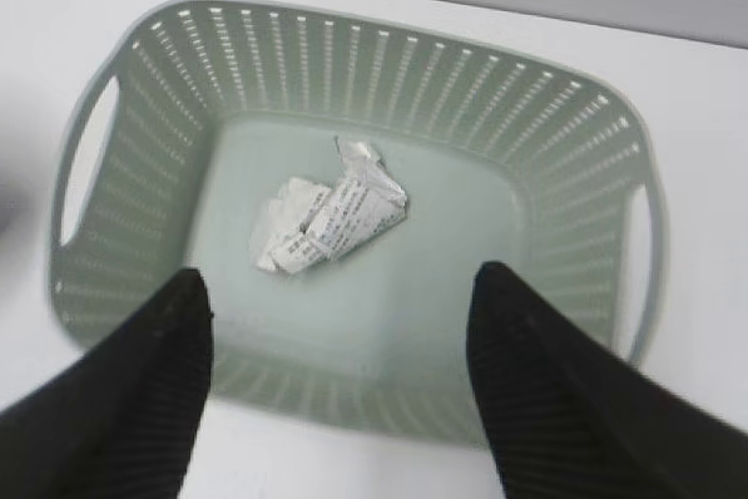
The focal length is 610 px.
How far laterally do the gripper fingers have to travel to be aligned with the basket at (135,236), in inches? A rough figure will do.
3 in left
How far ahead, along the approach direction, is the basket at (135,236) from the gripper fingers, in inches? A rough figure will do.
approximately 5 in
